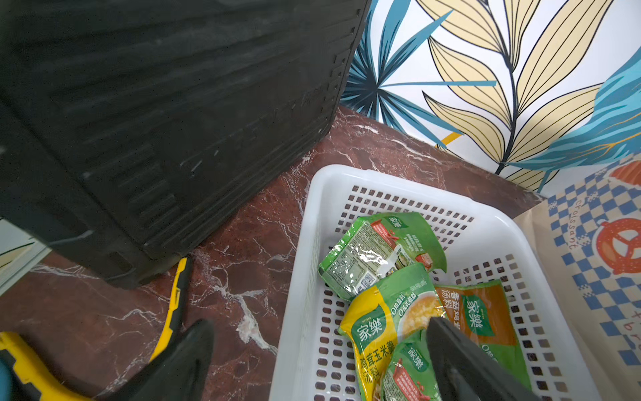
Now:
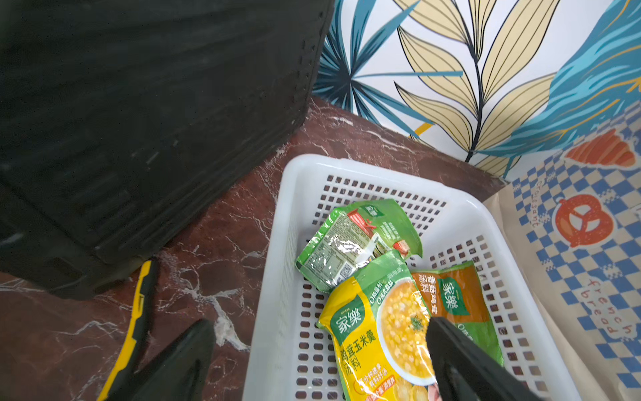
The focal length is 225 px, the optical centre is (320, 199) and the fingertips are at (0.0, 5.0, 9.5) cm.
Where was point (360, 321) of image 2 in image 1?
[381, 332]
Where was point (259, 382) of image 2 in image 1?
[285, 383]
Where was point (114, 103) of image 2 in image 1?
[170, 120]
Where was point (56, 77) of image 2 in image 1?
[130, 101]
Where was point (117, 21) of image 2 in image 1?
[179, 51]
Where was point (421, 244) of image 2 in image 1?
[445, 259]
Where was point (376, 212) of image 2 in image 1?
[400, 224]
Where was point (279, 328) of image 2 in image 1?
[303, 332]
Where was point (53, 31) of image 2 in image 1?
[132, 64]
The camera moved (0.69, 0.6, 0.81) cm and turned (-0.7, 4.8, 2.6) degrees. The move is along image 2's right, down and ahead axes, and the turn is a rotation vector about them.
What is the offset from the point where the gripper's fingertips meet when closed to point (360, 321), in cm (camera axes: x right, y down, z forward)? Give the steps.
Same point in image 1: (381, 332)
Lens distortion: small
With the camera's turn undone = (381, 332) rotated by (0.7, -4.8, -2.6) degrees = (367, 323)
Shift in x = 367 − 360 = 7 px, too small to triangulate
Depth ≈ 23.7 cm
Right of the camera ≈ 4.2 cm
Down from the camera ≈ 12.1 cm
From the fingertips = (right, down, depth) − fingertips = (4.2, 12.1, 23.7) − (0.0, 5.0, 9.5) = (4.2, 7.1, 14.2) cm
Between the fingers? no
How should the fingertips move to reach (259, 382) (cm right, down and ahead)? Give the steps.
Same point in image 1: (285, 383)
Lens distortion: small
With the camera's turn undone = (285, 383) rotated by (0.7, -4.8, -2.6) degrees = (274, 383)
Shift in x = 274 − 259 = 15 px
Pixels from centre = 274 − 320 = -46 px
Depth = (focal length × move right − pixels from centre × move ahead) / shift = (225 × 0.69 − (-46) × 0.81) / 15 = (155.25 − (-37.26)) / 15 = 192.51 / 15 = 12.8 cm
Right of the camera ≈ -3.4 cm
Down from the camera ≈ 9.8 cm
From the fingertips = (right, down, depth) − fingertips = (-3.4, 9.8, 12.8) − (0.0, 5.0, 9.5) = (-3.4, 4.8, 3.3) cm
Between the fingers? no
